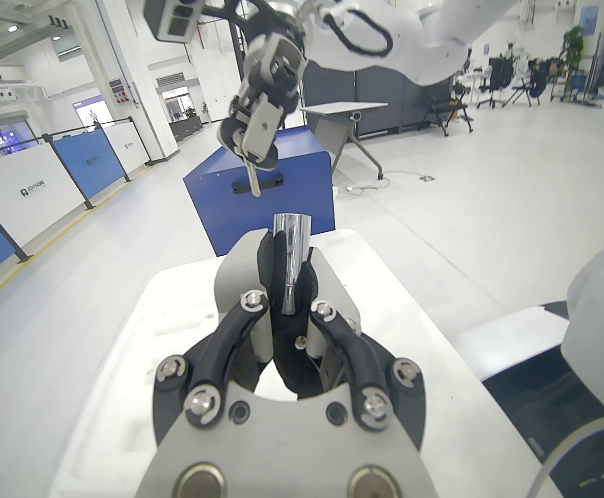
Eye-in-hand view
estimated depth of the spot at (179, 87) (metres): 5.81
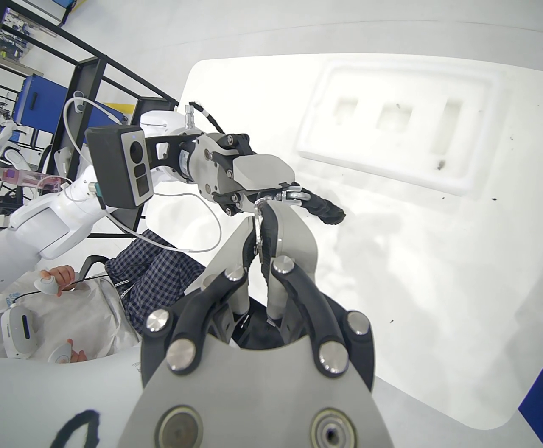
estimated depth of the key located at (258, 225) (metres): 0.12
